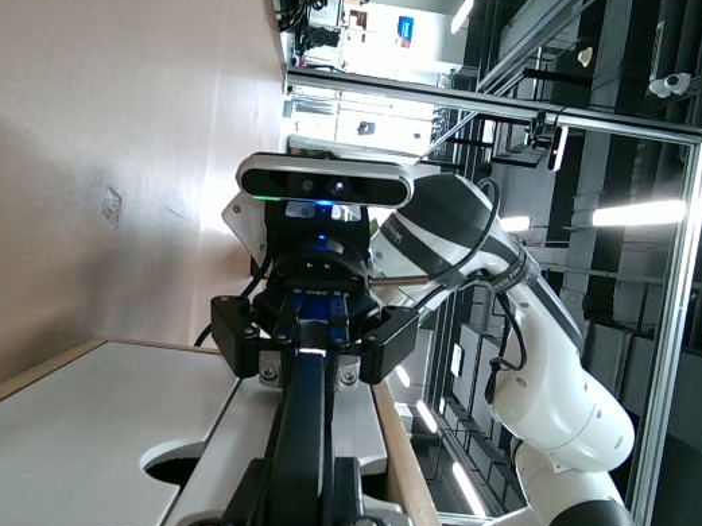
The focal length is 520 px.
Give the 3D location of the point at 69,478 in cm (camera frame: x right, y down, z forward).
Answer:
(-10.4, 8.0, 18.6)

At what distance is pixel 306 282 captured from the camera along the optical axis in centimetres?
31.9

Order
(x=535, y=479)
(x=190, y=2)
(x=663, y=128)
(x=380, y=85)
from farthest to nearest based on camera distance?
(x=663, y=128) → (x=380, y=85) → (x=535, y=479) → (x=190, y=2)

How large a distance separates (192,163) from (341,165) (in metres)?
0.325

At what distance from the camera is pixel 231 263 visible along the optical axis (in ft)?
3.001

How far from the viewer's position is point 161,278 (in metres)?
0.516

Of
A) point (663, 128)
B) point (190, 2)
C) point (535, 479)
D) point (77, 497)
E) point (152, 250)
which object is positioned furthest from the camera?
point (663, 128)

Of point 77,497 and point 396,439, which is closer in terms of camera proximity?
point 77,497

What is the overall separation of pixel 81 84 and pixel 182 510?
0.851 ft

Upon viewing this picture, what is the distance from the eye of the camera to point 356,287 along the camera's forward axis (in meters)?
0.324

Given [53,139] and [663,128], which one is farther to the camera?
[663,128]

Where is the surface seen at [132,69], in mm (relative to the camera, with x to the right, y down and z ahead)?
(-162, -143, 389)

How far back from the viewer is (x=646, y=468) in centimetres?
157.3

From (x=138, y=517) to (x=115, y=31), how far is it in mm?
317

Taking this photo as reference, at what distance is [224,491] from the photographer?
192mm

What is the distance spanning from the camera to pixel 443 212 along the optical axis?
0.526 m

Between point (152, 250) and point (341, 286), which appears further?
point (152, 250)

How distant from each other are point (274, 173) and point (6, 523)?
0.731 feet

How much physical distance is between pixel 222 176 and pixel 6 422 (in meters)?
0.578

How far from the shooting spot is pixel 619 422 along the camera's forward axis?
2.070 feet

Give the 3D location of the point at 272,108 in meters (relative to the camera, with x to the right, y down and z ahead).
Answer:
(-0.184, -0.361, 1.241)

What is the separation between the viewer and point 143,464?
20.8 cm

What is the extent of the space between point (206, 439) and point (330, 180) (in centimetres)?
16.6
